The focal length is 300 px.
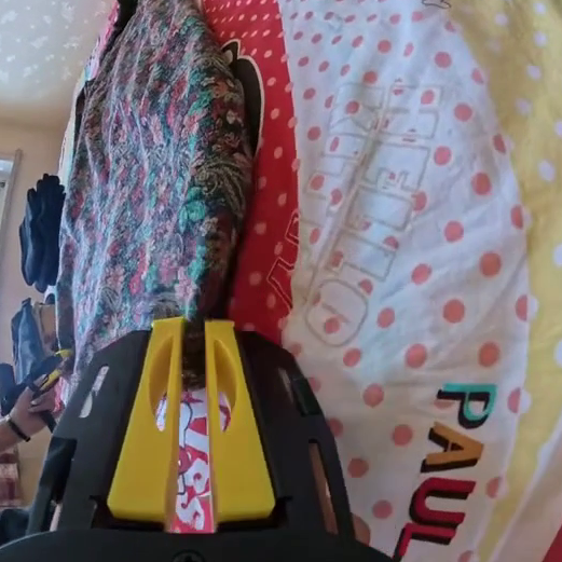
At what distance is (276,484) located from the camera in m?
0.059

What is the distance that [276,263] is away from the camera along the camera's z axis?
5.63 inches

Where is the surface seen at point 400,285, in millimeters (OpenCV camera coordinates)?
(42, 1, 104)

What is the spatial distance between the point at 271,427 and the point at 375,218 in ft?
0.275

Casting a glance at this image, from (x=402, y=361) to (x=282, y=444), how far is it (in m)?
0.050

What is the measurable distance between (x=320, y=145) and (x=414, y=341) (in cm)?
9.4

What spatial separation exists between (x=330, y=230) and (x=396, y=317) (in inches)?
1.79

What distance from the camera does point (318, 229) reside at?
13.2 centimetres

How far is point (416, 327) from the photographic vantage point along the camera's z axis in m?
0.097

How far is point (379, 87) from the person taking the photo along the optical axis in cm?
12.0

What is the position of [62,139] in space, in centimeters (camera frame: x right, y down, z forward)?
(-113.6, -85.8, 129.6)

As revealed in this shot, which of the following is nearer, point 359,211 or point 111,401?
point 111,401

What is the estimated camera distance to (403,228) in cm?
10.7

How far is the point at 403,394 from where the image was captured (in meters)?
0.094

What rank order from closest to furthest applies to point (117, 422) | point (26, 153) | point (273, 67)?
point (117, 422) → point (273, 67) → point (26, 153)

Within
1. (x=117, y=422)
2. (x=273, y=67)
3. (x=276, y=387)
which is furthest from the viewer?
(x=273, y=67)

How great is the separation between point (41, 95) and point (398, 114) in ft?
5.904

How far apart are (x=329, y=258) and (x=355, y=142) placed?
0.051m

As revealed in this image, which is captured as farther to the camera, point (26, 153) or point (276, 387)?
point (26, 153)

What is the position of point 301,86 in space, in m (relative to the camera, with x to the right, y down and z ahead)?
(0.017, -0.105, 0.152)

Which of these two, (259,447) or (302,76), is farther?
(302,76)

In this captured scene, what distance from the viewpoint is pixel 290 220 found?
0.468 feet

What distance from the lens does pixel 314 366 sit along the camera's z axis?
0.116 m
